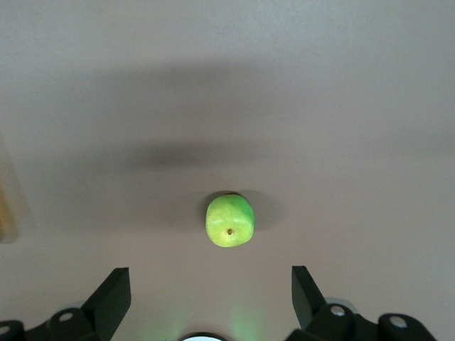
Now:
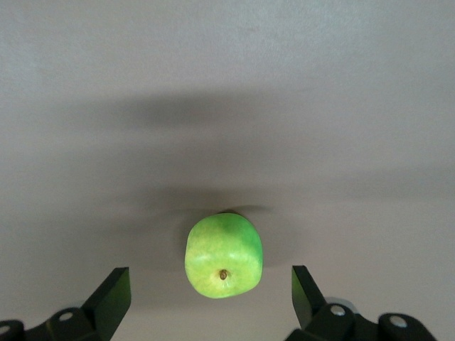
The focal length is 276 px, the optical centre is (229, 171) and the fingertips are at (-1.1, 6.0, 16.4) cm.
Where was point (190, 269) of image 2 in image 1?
[210, 228]
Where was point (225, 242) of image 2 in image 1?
[231, 212]
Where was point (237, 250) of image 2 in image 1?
[239, 217]
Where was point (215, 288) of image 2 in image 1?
[224, 240]
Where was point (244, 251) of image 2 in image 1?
[243, 217]
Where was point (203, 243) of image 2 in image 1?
[218, 212]
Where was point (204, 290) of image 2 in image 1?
[217, 241]
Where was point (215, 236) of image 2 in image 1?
[226, 208]
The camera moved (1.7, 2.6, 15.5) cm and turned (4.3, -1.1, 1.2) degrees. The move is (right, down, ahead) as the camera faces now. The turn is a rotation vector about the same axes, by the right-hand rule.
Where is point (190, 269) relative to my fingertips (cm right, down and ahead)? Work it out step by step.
Match in image 1: (210, 228)
Lens distortion: small
With the camera's turn undone = (210, 228) rotated by (-4.3, 1.1, -1.2) degrees = (216, 250)
Disparity in x = 216 − 190 = 26 px
Pixels from centre = 216 − 229 = -13 px
Depth = (focal length × move right − pixels from centre × move ahead) / disparity = (276 × 1.7 − (-13) × 15.5) / 26 = (469.2 − (-201.5)) / 26 = 670.7 / 26 = 25.8 cm
Right of the camera = (x − centre x) × depth / focal length = (190 − 229) × 25.8 / 276 = -3.6 cm
Down from the camera = (y − centre y) × depth / focal length = (269 − 171) × 25.8 / 276 = 9.2 cm
Offset = (right, down, depth) − fingertips = (-3.6, 9.2, 25.8) − (-1.1, 6.0, 16.4) = (-2.5, 3.2, 9.4) cm
Between the fingers? no
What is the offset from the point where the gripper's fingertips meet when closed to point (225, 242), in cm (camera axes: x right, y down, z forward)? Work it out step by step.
Match in image 1: (231, 212)
Lens distortion: small, but the parallax is too slight for a reliable depth
Depth ≈ 24.8 cm
Right of the camera = (x − centre x) × depth / focal length = (225 − 229) × 24.8 / 276 = -0.4 cm
Down from the camera = (y − centre y) × depth / focal length = (242 − 171) × 24.8 / 276 = 6.4 cm
Offset = (right, down, depth) − fingertips = (-0.4, 6.4, 24.8) − (-1.1, 6.0, 16.4) = (0.7, 0.4, 8.4) cm
Between the fingers? no
